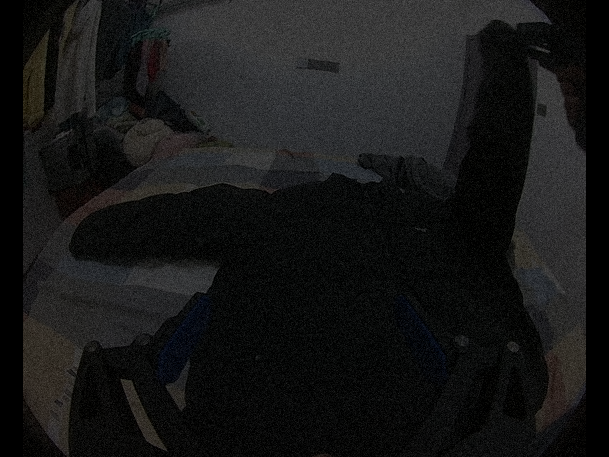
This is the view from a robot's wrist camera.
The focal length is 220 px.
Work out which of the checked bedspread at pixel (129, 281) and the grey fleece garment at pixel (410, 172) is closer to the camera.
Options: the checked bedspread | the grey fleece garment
the checked bedspread
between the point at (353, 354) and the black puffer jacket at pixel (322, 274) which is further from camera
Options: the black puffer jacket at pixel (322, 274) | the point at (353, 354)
the black puffer jacket at pixel (322, 274)
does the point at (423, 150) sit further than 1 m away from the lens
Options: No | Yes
Yes
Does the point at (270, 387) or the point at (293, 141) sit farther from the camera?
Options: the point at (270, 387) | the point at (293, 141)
the point at (293, 141)
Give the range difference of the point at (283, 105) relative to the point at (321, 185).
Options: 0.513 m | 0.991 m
0.991 m
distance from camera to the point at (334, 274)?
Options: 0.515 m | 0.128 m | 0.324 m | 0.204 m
0.324 m
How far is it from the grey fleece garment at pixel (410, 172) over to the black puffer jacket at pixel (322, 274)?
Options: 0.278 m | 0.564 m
0.564 m
